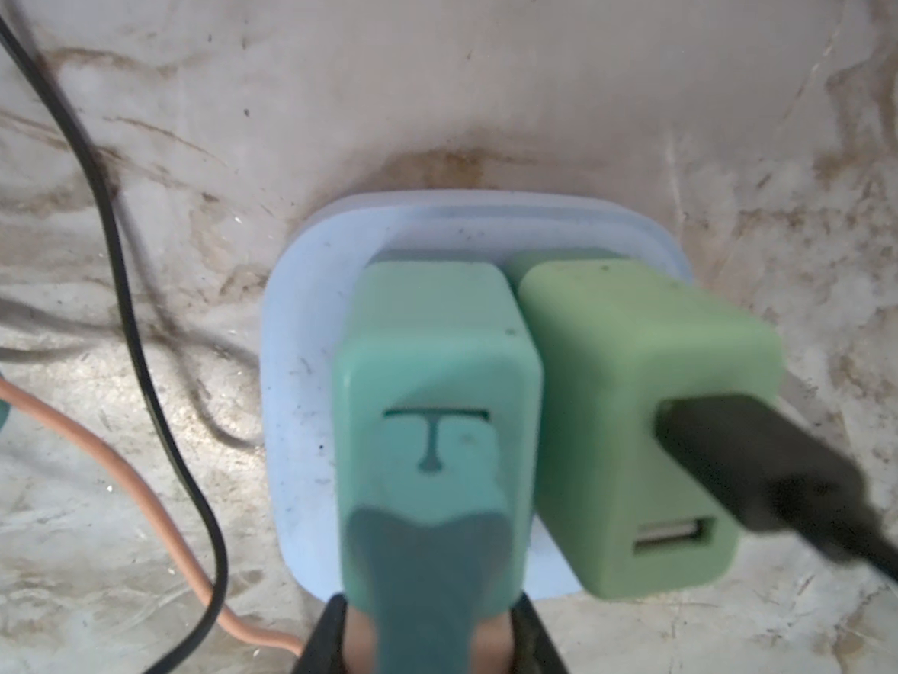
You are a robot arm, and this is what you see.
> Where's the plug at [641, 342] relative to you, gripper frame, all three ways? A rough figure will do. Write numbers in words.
Right three centimetres; up six centimetres; back one centimetre
